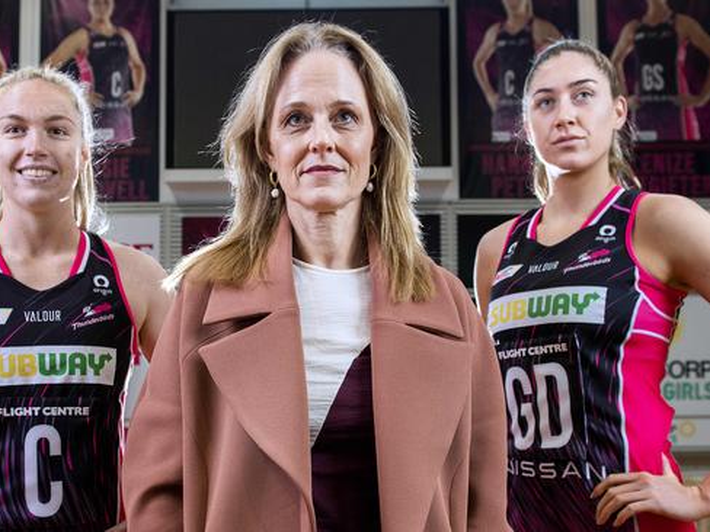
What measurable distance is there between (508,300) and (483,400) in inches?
27.1

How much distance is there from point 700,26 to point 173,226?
18.8 feet

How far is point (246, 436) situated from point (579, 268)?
1.02 m

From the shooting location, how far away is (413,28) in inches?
358

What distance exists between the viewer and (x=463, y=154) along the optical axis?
938 centimetres

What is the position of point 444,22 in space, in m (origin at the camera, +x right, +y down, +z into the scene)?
(0.90, -2.45, 9.32)

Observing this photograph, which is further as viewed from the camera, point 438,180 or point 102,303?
point 438,180

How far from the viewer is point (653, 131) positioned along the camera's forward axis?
9428 millimetres

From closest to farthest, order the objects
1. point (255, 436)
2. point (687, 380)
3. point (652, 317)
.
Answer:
point (255, 436) < point (652, 317) < point (687, 380)

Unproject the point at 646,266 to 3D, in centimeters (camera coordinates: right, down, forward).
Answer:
(65, 0, 208)

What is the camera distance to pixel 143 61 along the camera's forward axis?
9.35 metres

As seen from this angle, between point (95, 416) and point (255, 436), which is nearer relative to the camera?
point (255, 436)

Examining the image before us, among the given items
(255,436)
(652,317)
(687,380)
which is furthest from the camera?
(687,380)

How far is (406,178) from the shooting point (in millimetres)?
1702

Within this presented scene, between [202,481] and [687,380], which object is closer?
[202,481]

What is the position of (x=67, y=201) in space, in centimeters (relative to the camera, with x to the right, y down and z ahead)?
(-70, -16, 224)

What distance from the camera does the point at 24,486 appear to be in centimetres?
203

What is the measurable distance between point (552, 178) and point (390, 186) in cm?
81

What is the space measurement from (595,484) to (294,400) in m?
0.92

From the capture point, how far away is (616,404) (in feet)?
6.66

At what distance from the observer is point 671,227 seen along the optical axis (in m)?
2.03

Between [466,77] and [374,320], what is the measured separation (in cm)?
819

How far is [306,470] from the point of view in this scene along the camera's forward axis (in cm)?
139
